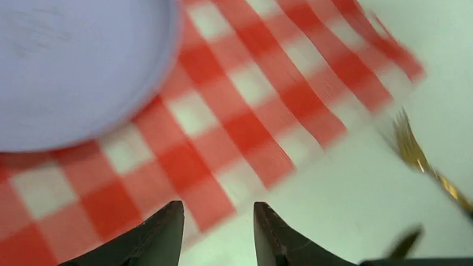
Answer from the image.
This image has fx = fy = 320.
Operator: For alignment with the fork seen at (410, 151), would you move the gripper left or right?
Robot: right
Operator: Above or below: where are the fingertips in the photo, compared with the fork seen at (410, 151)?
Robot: below
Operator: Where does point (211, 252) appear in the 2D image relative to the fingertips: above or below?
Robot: below
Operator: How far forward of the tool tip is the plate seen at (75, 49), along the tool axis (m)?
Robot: 0.130 m
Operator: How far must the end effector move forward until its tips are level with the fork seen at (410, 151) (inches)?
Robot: 4.5 in
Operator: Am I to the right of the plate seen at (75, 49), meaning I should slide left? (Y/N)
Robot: Y
